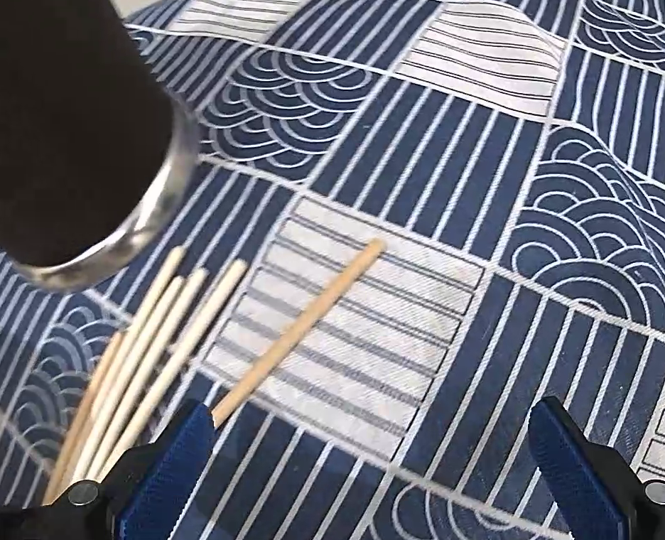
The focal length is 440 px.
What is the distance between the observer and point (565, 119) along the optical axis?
0.163 meters

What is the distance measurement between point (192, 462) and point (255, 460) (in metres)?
0.037

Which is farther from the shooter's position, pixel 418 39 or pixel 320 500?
pixel 418 39

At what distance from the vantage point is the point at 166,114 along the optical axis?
17.1 centimetres

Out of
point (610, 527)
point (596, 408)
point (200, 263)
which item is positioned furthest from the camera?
point (200, 263)

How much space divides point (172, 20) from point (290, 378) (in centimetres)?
23.7

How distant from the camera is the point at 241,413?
0.447ft

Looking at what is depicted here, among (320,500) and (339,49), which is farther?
(339,49)

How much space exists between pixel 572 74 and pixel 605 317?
122mm

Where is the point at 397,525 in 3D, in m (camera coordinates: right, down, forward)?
(0.019, 0.077, 0.116)

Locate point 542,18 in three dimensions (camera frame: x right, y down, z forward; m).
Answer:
(0.111, -0.140, 0.190)

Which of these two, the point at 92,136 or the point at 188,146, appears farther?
the point at 188,146

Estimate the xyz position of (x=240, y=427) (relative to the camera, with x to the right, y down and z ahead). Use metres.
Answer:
(-0.031, 0.051, 0.135)

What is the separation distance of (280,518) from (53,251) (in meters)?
0.131

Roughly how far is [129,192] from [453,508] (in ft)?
0.526

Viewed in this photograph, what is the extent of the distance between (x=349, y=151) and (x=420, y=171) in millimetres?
30

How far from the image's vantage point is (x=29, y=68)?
95 millimetres

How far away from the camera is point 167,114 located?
173 millimetres

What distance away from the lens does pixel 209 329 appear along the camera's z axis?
5.89 inches

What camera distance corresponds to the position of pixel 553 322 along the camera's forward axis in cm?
13.2

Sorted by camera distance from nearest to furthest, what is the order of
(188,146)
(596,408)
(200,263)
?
(596,408) → (200,263) → (188,146)

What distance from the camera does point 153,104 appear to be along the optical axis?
0.522 ft

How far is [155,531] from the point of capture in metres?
0.074
